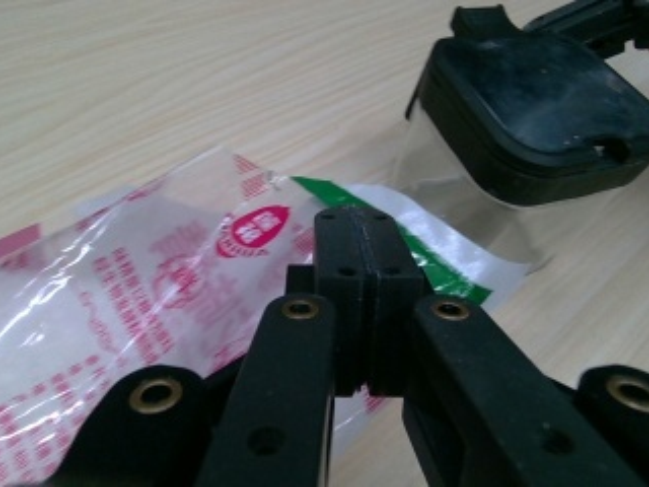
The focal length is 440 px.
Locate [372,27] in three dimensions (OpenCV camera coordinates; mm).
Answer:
(37, -169, 343)

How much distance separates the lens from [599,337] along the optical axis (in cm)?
20.3

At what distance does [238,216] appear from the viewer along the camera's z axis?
16.4 centimetres

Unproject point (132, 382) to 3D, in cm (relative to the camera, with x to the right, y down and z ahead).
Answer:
(-2.7, 1.9, 6.0)

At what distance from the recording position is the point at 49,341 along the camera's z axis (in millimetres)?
128

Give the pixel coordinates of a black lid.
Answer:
[540, 112]

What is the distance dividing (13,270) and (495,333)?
5.28 inches

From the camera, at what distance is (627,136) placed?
0.14 meters

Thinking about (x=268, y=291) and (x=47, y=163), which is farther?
(x=47, y=163)

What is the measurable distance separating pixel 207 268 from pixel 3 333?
6.1cm

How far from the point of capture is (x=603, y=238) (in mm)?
240

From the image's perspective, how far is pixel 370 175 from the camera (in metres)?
0.25

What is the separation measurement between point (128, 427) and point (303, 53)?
0.30 m

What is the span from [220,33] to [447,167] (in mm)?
226

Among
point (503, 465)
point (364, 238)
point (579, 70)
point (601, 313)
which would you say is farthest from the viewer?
point (601, 313)

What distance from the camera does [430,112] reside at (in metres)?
0.17

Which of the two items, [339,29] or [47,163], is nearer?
[47,163]

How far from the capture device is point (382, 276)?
77 millimetres
